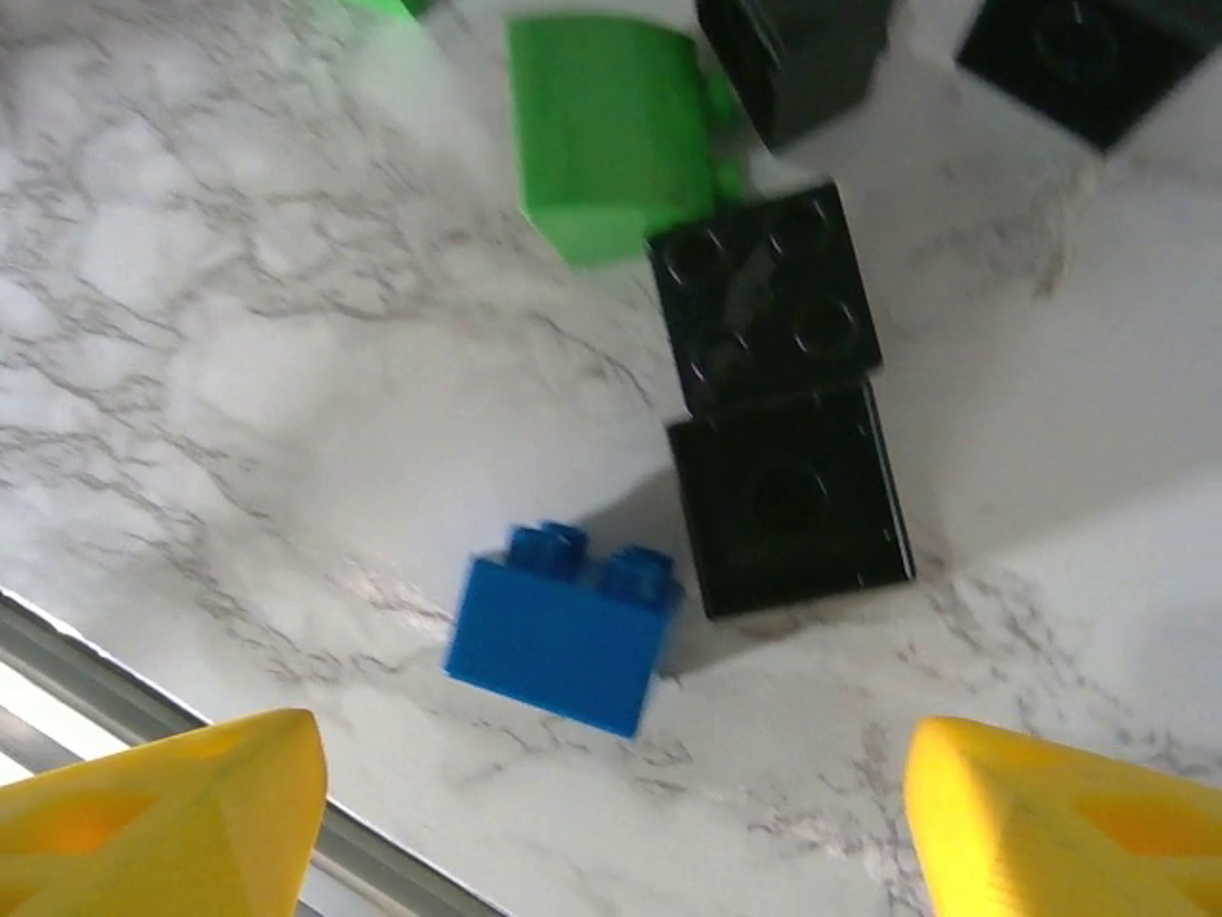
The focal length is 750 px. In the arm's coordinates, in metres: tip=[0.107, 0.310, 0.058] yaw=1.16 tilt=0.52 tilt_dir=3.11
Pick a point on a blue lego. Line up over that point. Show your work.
Blue lego: at (562, 629)
Going straight down, the gripper lands at: (639, 718)
Error right in the picture ≈ -0.012 m
Error up in the picture ≈ 0.012 m
Picture right, in the arm's axes = (cos(yaw), sin(yaw)) = (cos(1.16), sin(1.16)) = (0.399, 0.917)
Picture up, in the arm's axes = (-sin(yaw), cos(yaw)) = (-0.917, 0.399)
Move = error right × picture right + error up × picture up = -0.012 × (0.399, 0.917) + 0.012 × (-0.917, 0.399) = (-0.016, -0.006) m
Goal = tip + move = (0.107, 0.310) + (-0.016, -0.006) = (0.091, 0.304) m
Distance to move = √((-0.016)² + (-0.006)²) = 0.017 m
Lined up to begin with (within 0.02 m)? 0.017 < 0.02, so yes
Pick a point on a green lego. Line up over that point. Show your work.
Green lego: at (617, 109)
Going straight down, the gripper lands at: (639, 718)
Error right in the picture ≈ -0.004 m
Error up in the picture ≈ 0.093 m
Picture right, in the arm's axes = (cos(yaw), sin(yaw)) = (cos(1.16), sin(1.16)) = (0.399, 0.917)
Picture up, in the arm's axes = (-sin(yaw), cos(yaw)) = (-0.917, 0.399)
Move = error right × picture right + error up × picture up = -0.004 × (0.399, 0.917) + 0.093 × (-0.917, 0.399) = (-0.087, 0.033) m
Goal = tip + move = (0.107, 0.310) + (-0.087, 0.033) = (0.020, 0.343) m
Distance to move = √((-0.087)² + 0.033²) = 0.093 m
Lined up to begin with (within 0.02 m)? 0.093 ≥ 0.02, so no
